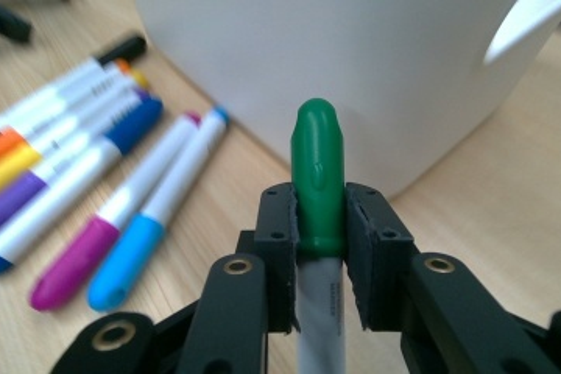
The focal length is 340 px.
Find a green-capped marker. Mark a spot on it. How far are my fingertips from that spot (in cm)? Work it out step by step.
Where the fingertips would meet: at (317, 207), depth ≈ 11.2 cm
Green-capped marker: at (317, 148), depth ≈ 10.1 cm
Forward = object depth − fingertip depth = 10.1 − 11.2 = -1.1 cm
Right of the fingertips ≈ -0.1 cm
Down from the fingertips ≈ -1.8 cm
Distance = √(forward² + right² + down²) = √((-1.1)² + (-0.1)² + (-1.8)²) = 2.1 cm
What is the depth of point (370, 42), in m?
0.107
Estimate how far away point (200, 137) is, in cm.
20.7
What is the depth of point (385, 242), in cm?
7.3
